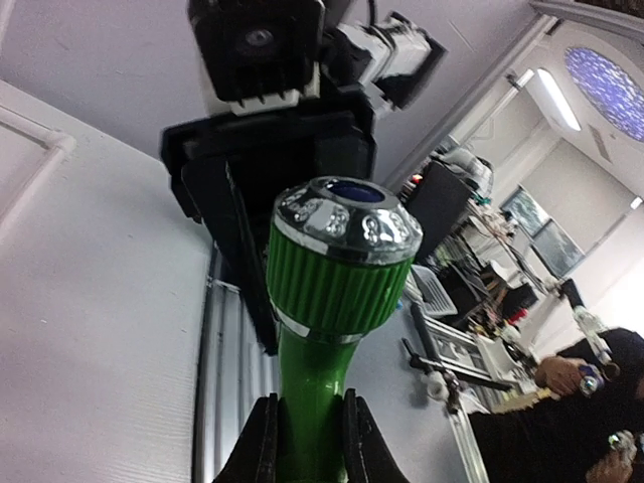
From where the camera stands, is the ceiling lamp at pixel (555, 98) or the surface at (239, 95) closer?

The surface at (239, 95).

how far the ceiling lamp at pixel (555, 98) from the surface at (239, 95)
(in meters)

4.88 m.

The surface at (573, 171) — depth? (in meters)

4.01 m.

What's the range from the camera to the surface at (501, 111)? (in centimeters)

409 cm.

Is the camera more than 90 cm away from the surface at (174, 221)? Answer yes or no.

No.

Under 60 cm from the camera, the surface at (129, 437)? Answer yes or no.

Yes.

